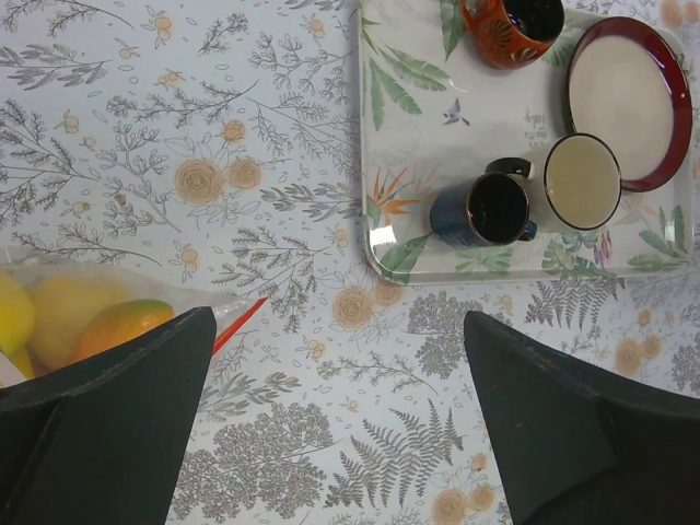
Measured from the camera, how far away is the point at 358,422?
41.5cm

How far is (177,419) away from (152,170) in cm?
29.7

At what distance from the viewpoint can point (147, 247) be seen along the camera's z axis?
360mm

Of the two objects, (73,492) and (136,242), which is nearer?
(73,492)

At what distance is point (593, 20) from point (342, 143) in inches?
13.52

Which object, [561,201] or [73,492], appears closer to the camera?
[73,492]

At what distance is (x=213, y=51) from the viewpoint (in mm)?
379

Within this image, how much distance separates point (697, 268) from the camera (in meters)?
0.566

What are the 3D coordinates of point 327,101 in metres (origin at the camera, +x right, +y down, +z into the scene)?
(-0.013, -0.159, 0.411)

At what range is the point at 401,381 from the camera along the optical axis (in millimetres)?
430

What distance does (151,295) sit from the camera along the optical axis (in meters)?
0.361

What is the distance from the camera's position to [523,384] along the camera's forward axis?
10.1cm

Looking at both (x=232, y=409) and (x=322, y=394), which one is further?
(x=322, y=394)

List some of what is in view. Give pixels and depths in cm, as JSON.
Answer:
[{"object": "yellow fruit", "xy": [67, 312], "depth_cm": 27.6}, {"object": "bag", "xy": [103, 290], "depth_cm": 30.2}, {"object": "orange-yellow fruit", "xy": [119, 325], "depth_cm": 26.1}]

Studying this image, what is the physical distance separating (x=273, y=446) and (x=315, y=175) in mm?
254

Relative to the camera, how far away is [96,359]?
9.5 cm

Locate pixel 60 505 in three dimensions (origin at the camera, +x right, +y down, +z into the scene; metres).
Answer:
(-0.048, 0.041, 0.072)

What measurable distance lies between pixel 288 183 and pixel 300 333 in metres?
0.139
